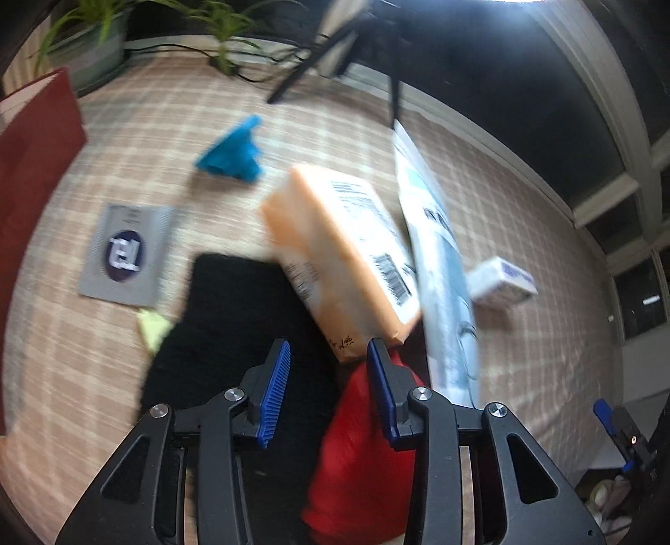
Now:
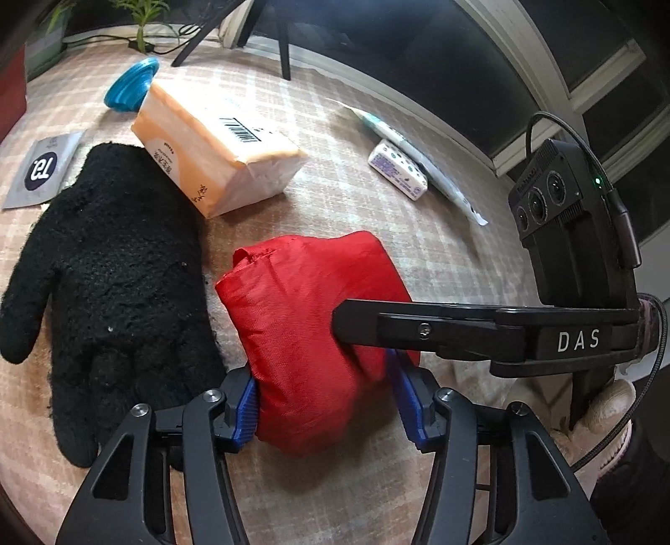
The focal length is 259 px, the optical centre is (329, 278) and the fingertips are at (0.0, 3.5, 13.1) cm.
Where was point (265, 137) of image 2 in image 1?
[412, 284]
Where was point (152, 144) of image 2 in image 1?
[283, 251]
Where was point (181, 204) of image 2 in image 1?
[317, 346]
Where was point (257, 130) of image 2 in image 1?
[405, 271]
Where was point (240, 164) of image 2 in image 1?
[396, 339]
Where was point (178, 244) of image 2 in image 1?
[316, 398]
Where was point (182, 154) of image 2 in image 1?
[327, 286]
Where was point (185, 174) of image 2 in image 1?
[328, 311]
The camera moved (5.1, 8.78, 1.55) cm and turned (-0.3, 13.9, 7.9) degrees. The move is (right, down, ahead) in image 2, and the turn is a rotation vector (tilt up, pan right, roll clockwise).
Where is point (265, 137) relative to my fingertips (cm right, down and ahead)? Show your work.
Match in image 1: (412, 284)
Lens distortion: too large to triangulate
Depth ≈ 14.0 cm
Right of the camera ≈ -4.0 cm
Down from the camera ≈ -8.8 cm
Offset = (right, down, depth) - fingertips = (-4.0, -8.8, 14.0) - (0.0, 3.5, 13.1) = (-4.0, -12.3, 0.9) cm
Is that point where the fingertips would close? no
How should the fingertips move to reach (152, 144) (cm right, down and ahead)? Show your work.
Match in image 1: (283, 251)
Lens distortion: too large to triangulate
Depth ≈ 11.7 cm
Right of the camera ≈ -11.1 cm
Down from the camera ≈ -8.4 cm
Offset = (right, down, depth) - fingertips = (-11.1, -8.4, 11.7) - (0.0, 3.5, 13.1) = (-11.1, -11.9, -1.4) cm
Is that point where the fingertips would close? no
